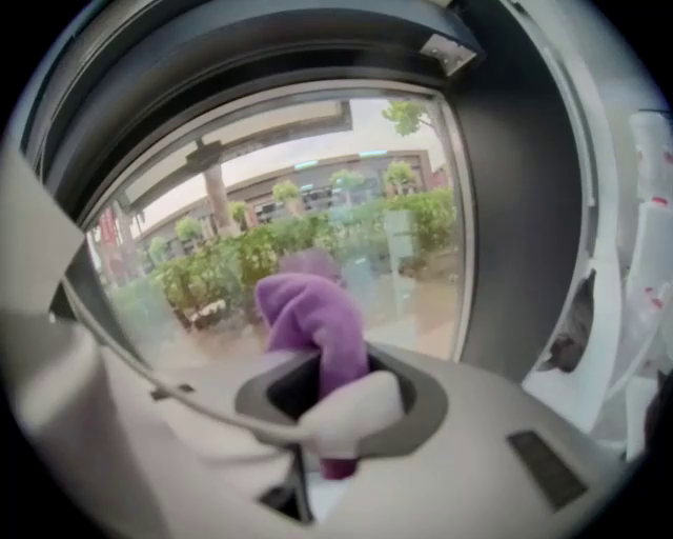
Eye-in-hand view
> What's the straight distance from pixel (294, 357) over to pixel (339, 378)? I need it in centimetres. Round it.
3
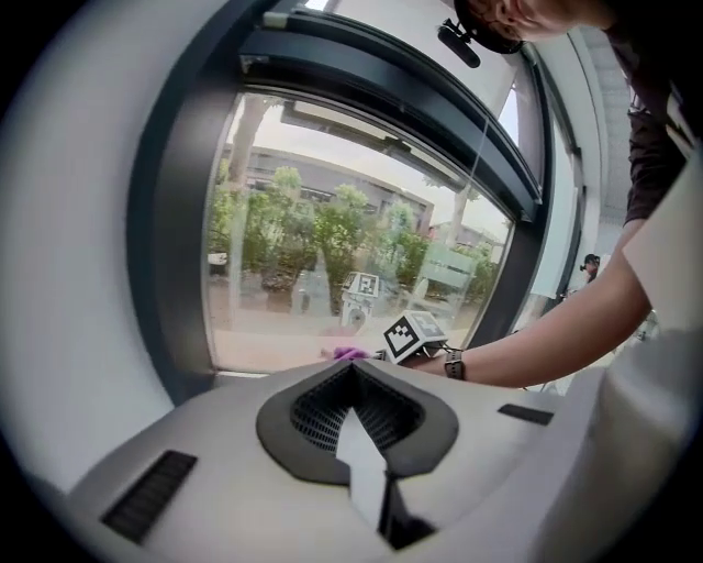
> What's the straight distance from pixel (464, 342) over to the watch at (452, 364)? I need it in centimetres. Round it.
56
